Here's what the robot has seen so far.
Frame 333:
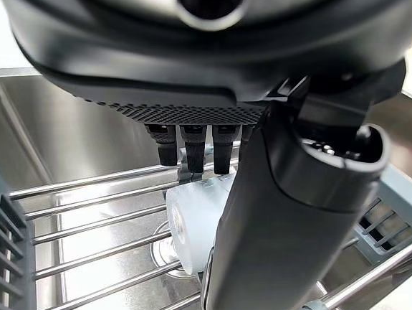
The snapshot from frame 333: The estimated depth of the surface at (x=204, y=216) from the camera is 6.0 in.
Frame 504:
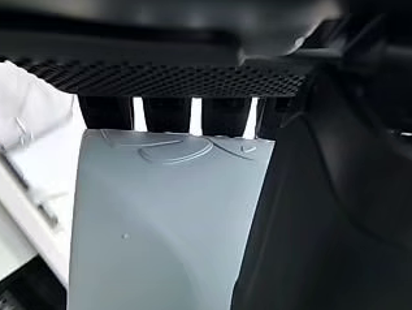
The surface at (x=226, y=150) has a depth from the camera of 4.6 in.
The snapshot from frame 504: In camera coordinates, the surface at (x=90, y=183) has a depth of 4.4 in.
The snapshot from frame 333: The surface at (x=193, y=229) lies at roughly 5.9 in from the camera.
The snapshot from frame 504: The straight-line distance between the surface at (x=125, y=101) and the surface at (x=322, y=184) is 2.6 in.
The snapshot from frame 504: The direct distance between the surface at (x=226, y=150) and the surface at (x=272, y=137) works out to 0.6 in.
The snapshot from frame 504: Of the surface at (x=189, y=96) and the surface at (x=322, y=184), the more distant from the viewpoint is the surface at (x=189, y=96).
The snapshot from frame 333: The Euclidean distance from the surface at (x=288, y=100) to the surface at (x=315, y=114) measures 0.4 in.
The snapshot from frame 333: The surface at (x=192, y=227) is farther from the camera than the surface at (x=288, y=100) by 3.5 in.
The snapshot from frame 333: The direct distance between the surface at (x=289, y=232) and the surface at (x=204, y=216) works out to 3.8 in.
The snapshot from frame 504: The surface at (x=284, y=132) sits 2.7 in from the camera.
